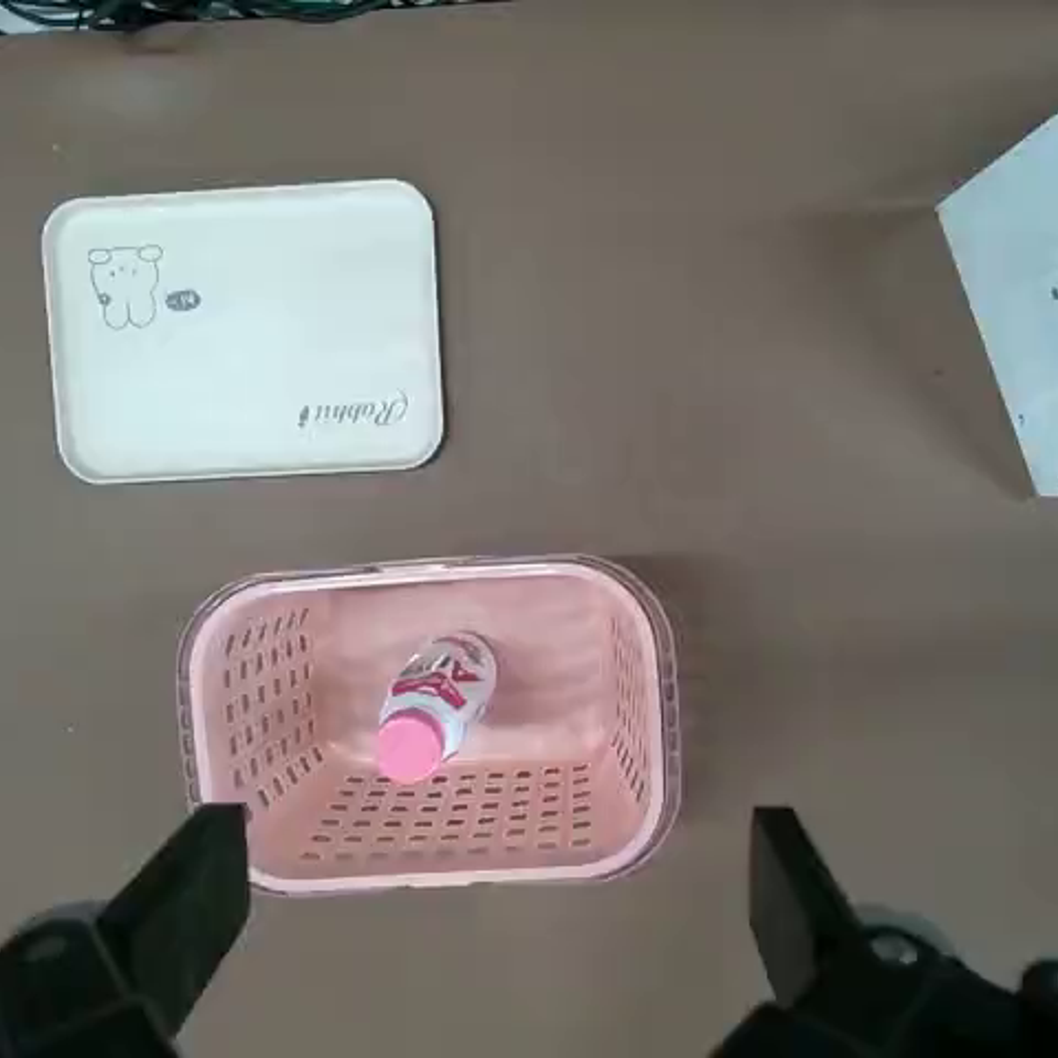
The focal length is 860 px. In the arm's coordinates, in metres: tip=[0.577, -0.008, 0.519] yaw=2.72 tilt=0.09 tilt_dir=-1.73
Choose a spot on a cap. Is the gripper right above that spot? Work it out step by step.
Cap: pixel (411, 739)
Spot straight below the gripper: (566, 577)
Error right in the picture: about -0.083 m
Error up in the picture: about -0.072 m
Picture right, in the arm's axes = (cos(yaw), sin(yaw)) = (cos(2.72), sin(2.72)) = (-0.912, 0.409)
Picture up, in the arm's axes = (-sin(yaw), cos(yaw)) = (-0.409, -0.912)
Move = error right * picture right + error up * picture up = -0.083 * (-0.912, 0.409) + (-0.072) * (-0.409, -0.912) = (0.105, 0.032) m
Target = tip + move = (0.577, -0.008) + (0.105, 0.032) = (0.682, 0.024) m
Length of the move = sqrt(0.105^2 + 0.032^2) = 0.110 m
Lined up (within 0.02 m)? 0.110 >= 0.02, so no
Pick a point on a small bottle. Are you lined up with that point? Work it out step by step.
Small bottle: pixel (441, 693)
Spot straight below the gripper: (566, 577)
Error right in the picture: about -0.072 m
Error up in the picture: about -0.056 m
Picture right, in the arm's axes = (cos(yaw), sin(yaw)) = (cos(2.72), sin(2.72)) = (-0.912, 0.409)
Picture up, in the arm's axes = (-sin(yaw), cos(yaw)) = (-0.409, -0.912)
Move = error right * picture right + error up * picture up = -0.072 * (-0.912, 0.409) + (-0.056) * (-0.409, -0.912) = (0.089, 0.022) m
Target = tip + move = (0.577, -0.008) + (0.089, 0.022) = (0.666, 0.014) m
Length of the move = sqrt(0.089^2 + 0.022^2) = 0.092 m
Lined up (within 0.02 m)? 0.092 >= 0.02, so no
